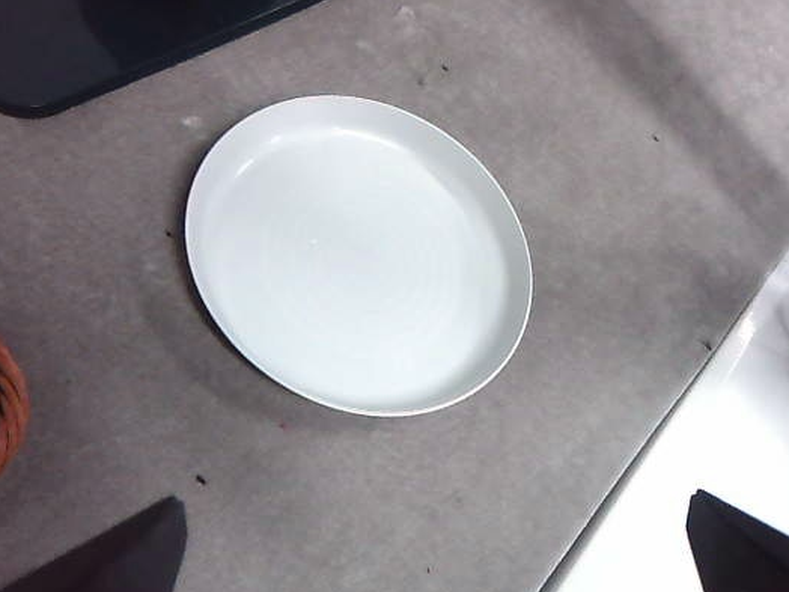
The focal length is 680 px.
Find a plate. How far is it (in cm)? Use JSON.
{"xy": [356, 255], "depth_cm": 37.1}
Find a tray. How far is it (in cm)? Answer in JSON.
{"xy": [36, 47], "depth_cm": 34.3}
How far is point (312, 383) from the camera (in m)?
0.335
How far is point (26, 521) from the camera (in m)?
0.275
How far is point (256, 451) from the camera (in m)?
0.318
